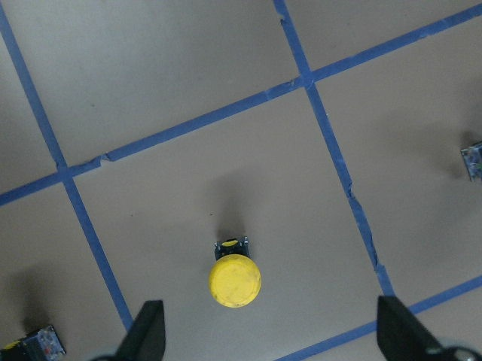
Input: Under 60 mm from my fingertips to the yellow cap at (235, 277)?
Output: No.
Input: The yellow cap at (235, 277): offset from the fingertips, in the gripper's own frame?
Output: Left by 17 mm, down by 23 mm, forward by 92 mm.
